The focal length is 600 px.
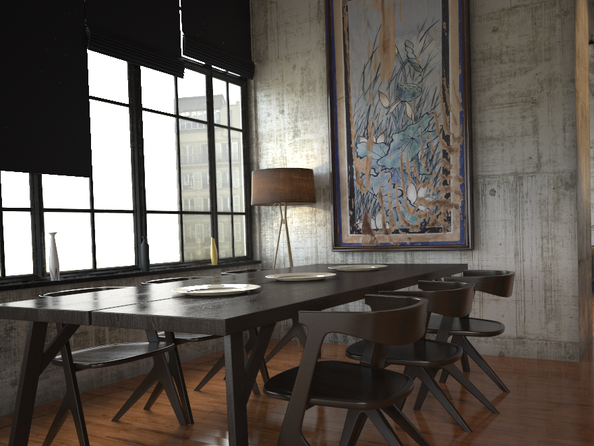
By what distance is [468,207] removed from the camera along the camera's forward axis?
6154 millimetres

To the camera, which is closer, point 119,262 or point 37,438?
point 37,438

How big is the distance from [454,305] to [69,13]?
4.13 meters

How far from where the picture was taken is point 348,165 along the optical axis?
22.7 feet

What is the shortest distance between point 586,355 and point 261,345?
4.50m

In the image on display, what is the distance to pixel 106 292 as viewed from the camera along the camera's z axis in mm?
3773

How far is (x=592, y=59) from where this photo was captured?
1218 centimetres

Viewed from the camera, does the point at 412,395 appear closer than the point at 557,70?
Yes

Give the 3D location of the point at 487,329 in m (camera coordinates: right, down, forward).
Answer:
(1.43, 0.80, 4.43)

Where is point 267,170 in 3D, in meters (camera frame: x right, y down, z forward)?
(-0.33, -0.58, 6.67)

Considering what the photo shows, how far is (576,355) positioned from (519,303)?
71 cm

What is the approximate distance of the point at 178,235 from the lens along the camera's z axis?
6482 millimetres

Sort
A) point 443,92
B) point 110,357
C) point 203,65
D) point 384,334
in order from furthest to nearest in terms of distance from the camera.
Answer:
point 203,65 > point 443,92 > point 110,357 > point 384,334

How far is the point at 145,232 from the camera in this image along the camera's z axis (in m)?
6.01

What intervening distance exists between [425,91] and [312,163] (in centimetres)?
158

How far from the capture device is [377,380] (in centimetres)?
299

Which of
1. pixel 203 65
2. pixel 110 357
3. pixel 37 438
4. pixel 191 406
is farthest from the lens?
pixel 203 65

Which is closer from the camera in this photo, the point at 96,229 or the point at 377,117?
the point at 96,229

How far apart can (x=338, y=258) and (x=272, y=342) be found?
1337 mm

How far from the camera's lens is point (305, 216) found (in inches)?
287

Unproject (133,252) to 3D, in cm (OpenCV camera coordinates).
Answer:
(-161, 29, 592)

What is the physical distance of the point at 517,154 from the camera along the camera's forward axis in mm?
6032

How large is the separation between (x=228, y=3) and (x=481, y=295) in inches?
176
